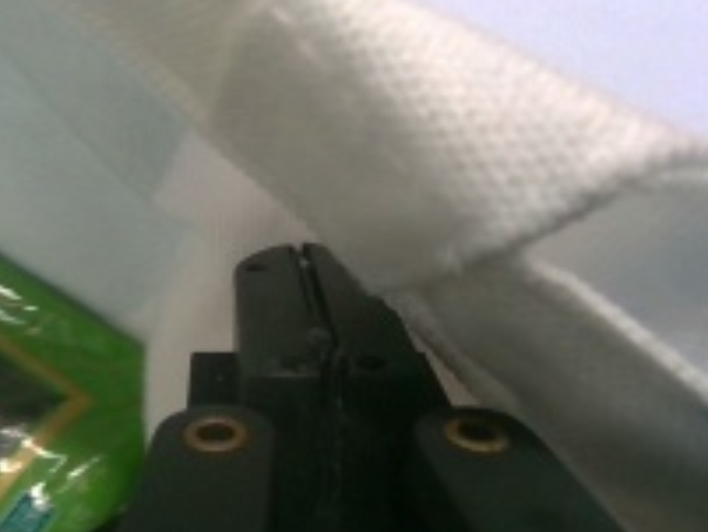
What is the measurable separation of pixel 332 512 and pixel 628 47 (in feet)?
0.61

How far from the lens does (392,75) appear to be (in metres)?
0.07

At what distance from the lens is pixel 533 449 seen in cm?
7.2

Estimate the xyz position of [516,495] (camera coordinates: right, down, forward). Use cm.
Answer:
(1.3, 1.9, 6.5)

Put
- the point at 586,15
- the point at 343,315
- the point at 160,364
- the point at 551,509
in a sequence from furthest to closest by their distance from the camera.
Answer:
the point at 586,15 > the point at 160,364 > the point at 343,315 > the point at 551,509

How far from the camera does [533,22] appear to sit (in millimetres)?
223

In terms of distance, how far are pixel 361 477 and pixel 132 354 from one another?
71mm

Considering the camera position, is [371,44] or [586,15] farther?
[586,15]

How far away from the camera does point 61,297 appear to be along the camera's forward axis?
14.0 cm

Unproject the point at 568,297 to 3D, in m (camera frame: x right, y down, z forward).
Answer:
(0.019, 0.003, 0.072)

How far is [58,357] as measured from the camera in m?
0.14

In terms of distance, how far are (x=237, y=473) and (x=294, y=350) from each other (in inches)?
0.81

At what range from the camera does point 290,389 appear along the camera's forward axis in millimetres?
78

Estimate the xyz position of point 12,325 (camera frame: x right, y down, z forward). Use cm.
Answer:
(-6.4, 1.1, 13.5)

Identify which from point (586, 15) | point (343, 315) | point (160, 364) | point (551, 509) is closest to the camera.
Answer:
point (551, 509)

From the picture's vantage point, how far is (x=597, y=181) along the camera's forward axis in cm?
6.8

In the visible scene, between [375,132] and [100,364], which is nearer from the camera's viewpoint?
[375,132]

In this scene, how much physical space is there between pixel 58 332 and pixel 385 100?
9.4 cm

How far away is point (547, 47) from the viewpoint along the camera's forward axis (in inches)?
8.66

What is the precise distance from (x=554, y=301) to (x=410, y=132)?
0.02m

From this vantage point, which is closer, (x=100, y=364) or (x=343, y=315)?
(x=343, y=315)

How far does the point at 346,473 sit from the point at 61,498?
69 millimetres

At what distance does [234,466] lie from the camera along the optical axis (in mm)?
65
